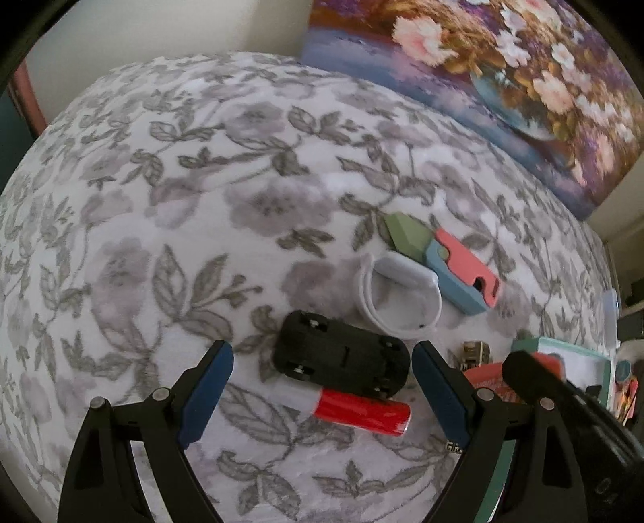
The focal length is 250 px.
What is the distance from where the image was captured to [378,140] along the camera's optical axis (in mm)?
212

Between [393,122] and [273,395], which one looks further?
[393,122]

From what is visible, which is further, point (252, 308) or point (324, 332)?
point (252, 308)

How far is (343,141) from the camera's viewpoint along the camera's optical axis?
0.20 metres

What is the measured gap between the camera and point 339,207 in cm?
17.6

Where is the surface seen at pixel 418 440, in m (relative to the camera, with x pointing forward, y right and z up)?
(0.130, 0.066, -0.110)

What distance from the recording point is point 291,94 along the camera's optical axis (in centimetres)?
22.2

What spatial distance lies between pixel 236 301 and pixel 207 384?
0.07 meters

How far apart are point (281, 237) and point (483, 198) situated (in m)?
0.21

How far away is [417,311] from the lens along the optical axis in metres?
0.16

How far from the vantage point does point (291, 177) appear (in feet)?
0.57

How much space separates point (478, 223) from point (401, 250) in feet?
0.34

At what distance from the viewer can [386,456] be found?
0.406ft

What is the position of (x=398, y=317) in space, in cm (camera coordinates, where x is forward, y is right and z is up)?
(15.6, 5.1, -2.7)

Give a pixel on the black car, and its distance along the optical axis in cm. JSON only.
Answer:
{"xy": [342, 360], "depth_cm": 11.8}

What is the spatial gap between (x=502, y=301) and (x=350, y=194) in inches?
6.36

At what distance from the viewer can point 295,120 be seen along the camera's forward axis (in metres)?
0.20

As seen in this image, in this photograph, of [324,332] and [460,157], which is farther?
[460,157]
